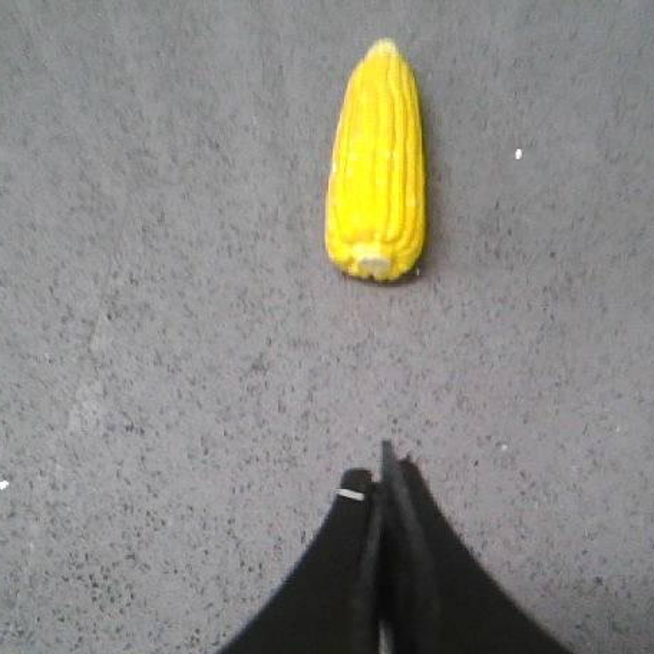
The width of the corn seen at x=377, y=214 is 4.8 cm.
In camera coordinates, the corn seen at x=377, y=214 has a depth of 34.5 cm.
